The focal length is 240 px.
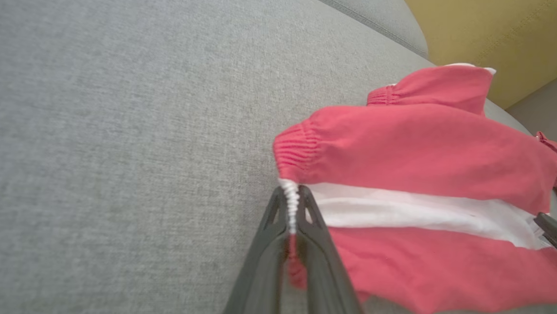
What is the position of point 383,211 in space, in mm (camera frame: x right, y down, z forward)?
(56, 29, 122)

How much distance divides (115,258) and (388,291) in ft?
0.384

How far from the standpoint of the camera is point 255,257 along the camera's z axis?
6.8 centimetres

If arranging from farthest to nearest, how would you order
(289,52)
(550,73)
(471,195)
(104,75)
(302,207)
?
(550,73), (289,52), (471,195), (104,75), (302,207)

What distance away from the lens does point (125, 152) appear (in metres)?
0.104

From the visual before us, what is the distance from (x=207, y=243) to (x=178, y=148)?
0.153 feet

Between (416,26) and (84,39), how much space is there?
744mm

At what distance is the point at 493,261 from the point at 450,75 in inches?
5.24

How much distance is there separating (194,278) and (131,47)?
0.125 meters

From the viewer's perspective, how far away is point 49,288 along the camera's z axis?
0.244 ft

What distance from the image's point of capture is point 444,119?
0.428 feet

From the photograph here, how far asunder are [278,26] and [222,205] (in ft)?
0.555

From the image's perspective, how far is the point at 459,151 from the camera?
0.466 ft

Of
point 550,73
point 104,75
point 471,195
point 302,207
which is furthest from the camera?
point 550,73

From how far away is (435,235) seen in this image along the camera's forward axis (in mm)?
135

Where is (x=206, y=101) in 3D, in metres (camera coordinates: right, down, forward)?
(-0.040, -0.031, 0.135)

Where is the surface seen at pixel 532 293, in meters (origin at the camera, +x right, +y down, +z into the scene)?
(0.190, 0.101, 0.152)

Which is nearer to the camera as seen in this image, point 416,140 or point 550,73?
point 416,140

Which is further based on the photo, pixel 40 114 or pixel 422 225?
pixel 422 225

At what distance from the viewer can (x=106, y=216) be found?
91mm

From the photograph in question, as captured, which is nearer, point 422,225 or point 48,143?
point 48,143

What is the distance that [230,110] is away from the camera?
139 millimetres

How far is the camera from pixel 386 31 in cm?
53.0
